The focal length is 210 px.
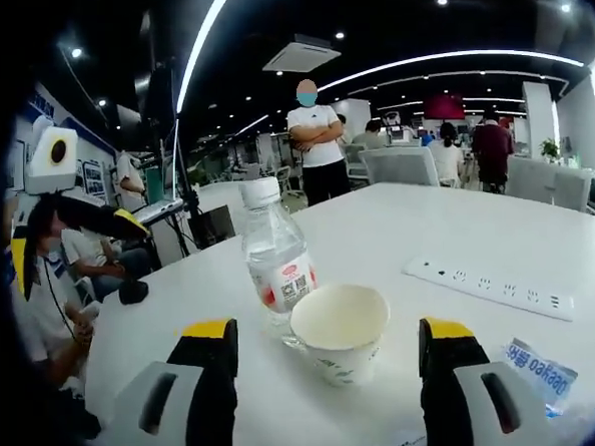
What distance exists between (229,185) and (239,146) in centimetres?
353.2

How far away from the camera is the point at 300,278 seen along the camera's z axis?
7.36 inches

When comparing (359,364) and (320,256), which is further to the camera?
(320,256)

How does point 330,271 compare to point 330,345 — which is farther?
point 330,271

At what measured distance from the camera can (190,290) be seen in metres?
0.37

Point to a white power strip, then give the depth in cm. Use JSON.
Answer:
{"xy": [489, 284], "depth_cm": 20.4}

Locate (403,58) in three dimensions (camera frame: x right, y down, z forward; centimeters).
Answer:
(184.3, -312.2, 270.7)

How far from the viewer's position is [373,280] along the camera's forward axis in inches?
11.89

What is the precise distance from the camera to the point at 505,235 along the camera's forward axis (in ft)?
0.96

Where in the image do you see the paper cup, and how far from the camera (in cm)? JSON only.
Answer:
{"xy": [341, 332], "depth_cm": 13.5}

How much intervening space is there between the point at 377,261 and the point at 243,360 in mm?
268

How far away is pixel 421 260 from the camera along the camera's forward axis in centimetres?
31.7

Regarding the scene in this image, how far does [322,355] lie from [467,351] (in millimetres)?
98

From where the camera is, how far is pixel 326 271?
1.170 ft

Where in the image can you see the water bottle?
[275, 259]

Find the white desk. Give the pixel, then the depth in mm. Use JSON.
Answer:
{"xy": [466, 234], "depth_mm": 349}

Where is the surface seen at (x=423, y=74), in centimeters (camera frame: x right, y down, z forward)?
(272.5, -345.5, 332.3)

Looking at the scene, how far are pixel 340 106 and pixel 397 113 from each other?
2101mm

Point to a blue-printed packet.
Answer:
(539, 372)

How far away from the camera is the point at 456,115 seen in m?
2.07

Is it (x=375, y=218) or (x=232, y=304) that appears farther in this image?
(x=375, y=218)

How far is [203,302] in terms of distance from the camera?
32.9 centimetres
